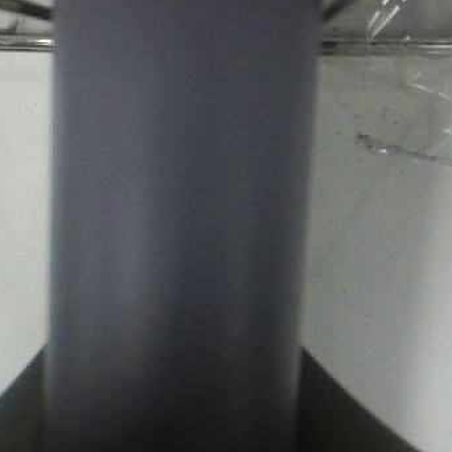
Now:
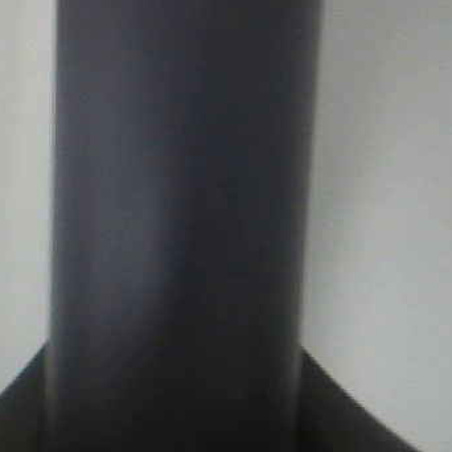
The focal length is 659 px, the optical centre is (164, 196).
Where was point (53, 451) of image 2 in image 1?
on the gripper
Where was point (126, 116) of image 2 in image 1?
moved
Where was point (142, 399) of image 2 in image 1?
moved
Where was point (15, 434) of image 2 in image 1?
on the gripper
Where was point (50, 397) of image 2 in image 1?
on the gripper
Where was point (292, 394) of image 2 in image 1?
on the gripper
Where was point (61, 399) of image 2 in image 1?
on the gripper
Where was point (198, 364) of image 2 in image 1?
moved
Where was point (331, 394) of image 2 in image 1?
on the gripper
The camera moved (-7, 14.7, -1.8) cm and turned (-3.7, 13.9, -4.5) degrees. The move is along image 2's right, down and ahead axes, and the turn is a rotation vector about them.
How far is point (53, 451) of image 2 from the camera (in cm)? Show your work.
Match in image 1: it moves with the camera, so can't triangulate
Estimated depth: about 7.9 cm
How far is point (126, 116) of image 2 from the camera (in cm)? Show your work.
Match in image 1: it moved, so can't triangulate
Estimated depth: about 8.1 cm
